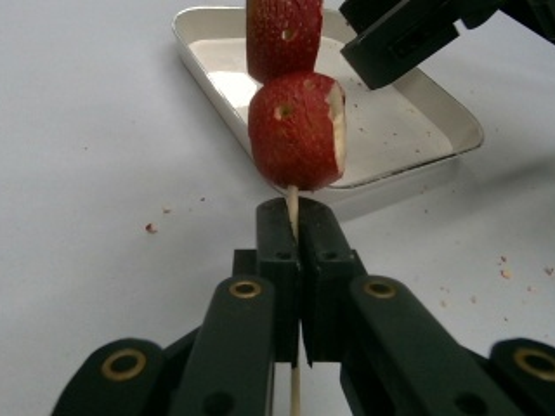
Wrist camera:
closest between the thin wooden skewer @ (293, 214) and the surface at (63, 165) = thin wooden skewer @ (293, 214)
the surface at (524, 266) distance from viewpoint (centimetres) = 19
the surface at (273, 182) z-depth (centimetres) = 10
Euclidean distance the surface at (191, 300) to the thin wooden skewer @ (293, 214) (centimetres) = 5
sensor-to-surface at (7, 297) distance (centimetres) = 11
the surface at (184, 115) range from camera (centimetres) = 18
